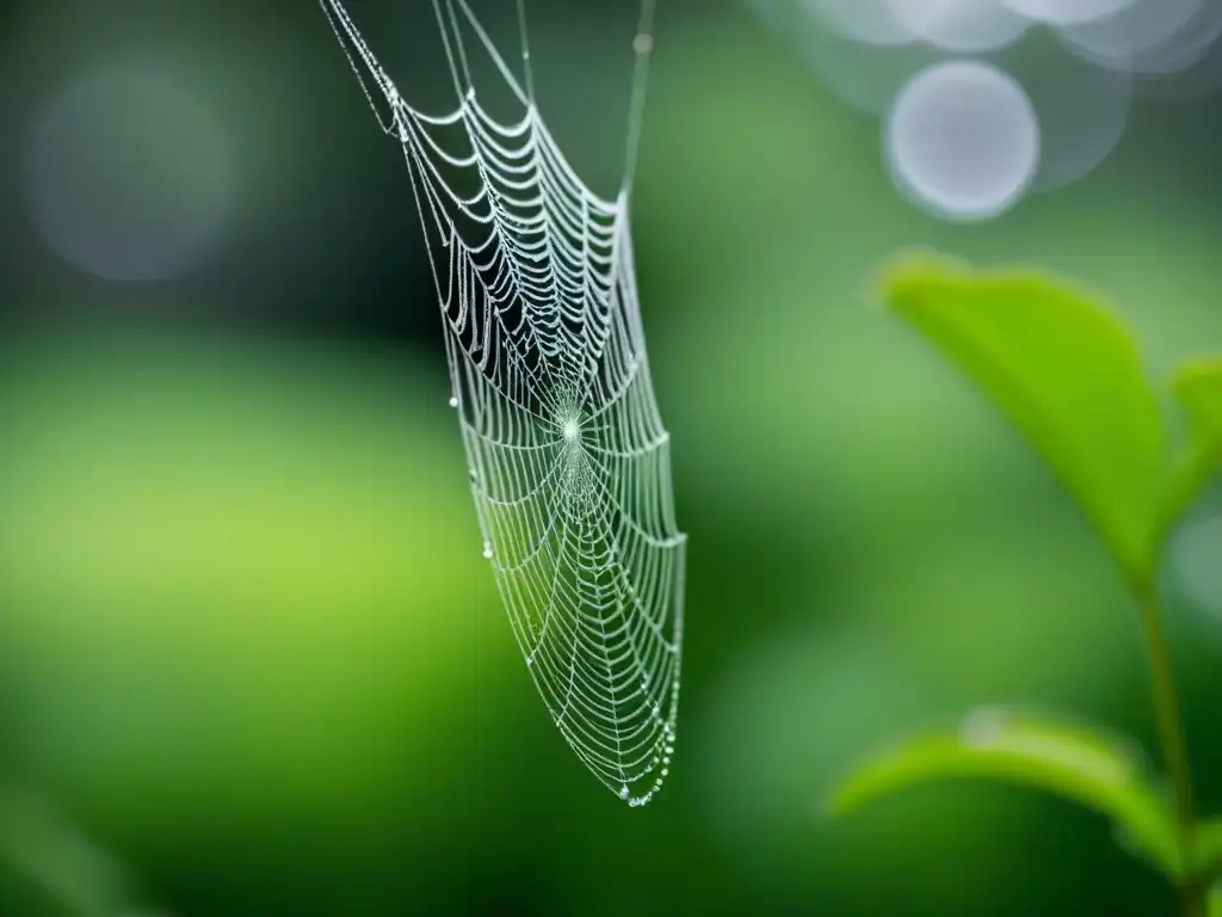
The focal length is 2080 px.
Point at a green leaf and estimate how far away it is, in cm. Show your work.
Pixel: (1034, 768)
Edges: (858, 765), (1161, 795)
Span in the image = √((1161 - 858)² + (795 - 765)²) = 304 px
Actual span ≈ 5.0 cm
Distance from the camera = focal length · actual span / span in the image = 2080 · 5.0 / 304 = 34.2 cm
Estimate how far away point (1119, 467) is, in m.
0.33
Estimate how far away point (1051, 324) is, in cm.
32.5
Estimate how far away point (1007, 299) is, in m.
0.33
